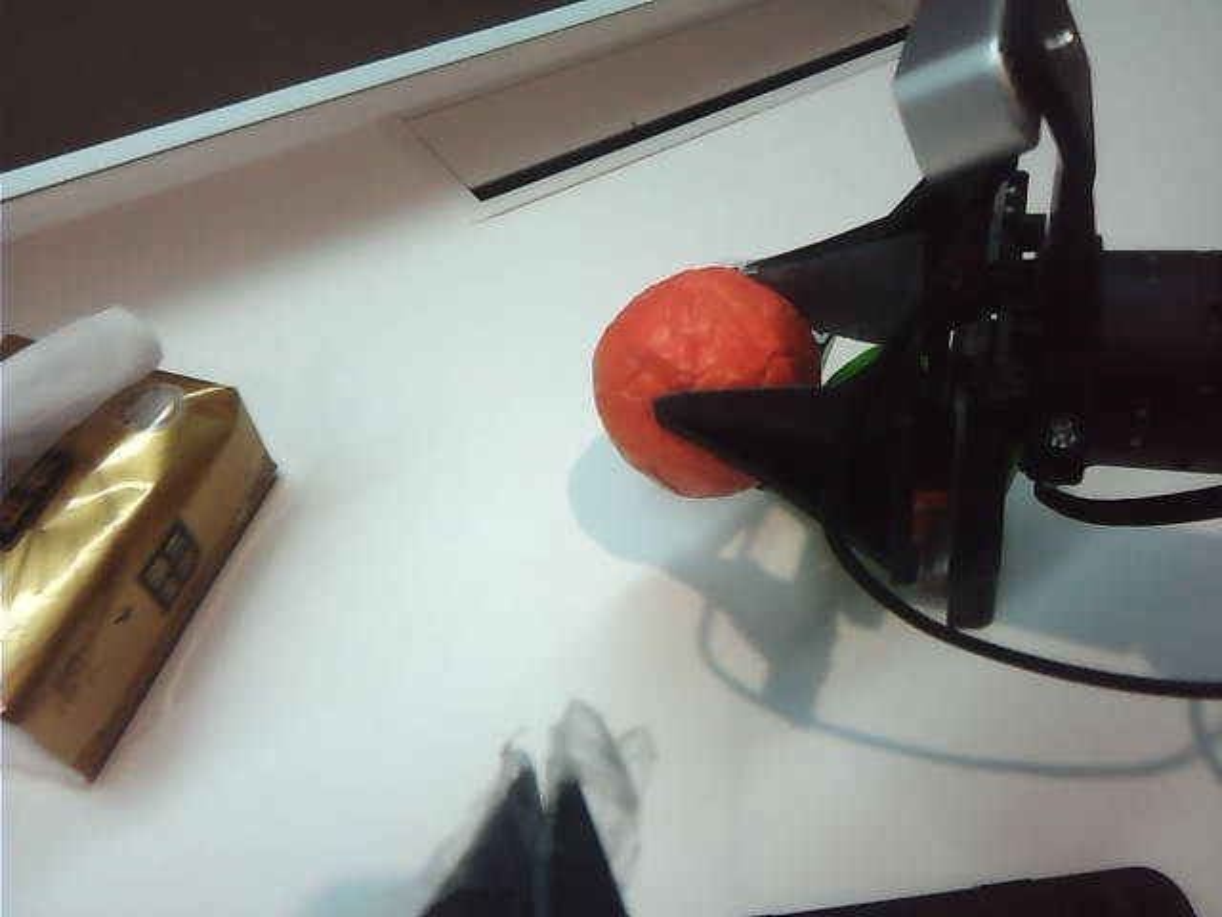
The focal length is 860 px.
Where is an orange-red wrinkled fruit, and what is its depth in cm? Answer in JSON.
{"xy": [707, 329], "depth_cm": 25.6}
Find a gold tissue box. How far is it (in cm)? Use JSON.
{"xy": [121, 526], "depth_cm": 28.8}
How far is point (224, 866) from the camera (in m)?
0.280
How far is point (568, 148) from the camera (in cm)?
52.8
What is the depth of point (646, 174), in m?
0.518
